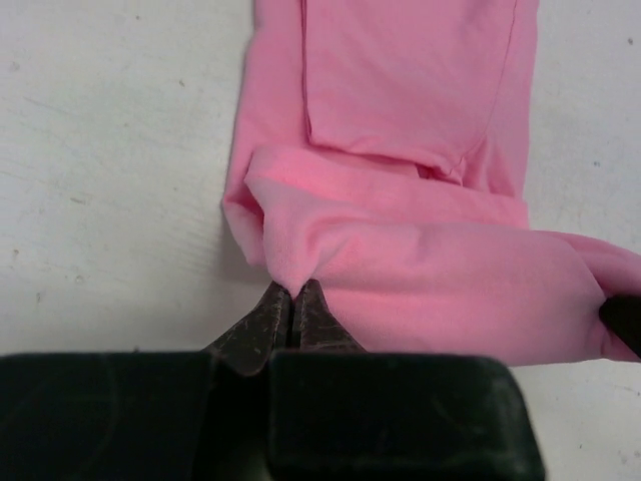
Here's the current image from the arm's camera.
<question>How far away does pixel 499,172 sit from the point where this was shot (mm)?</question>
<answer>287</answer>
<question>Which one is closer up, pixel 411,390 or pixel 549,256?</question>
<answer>pixel 411,390</answer>
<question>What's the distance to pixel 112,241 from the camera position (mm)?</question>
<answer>224</answer>
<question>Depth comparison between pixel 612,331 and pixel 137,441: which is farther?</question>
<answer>pixel 612,331</answer>
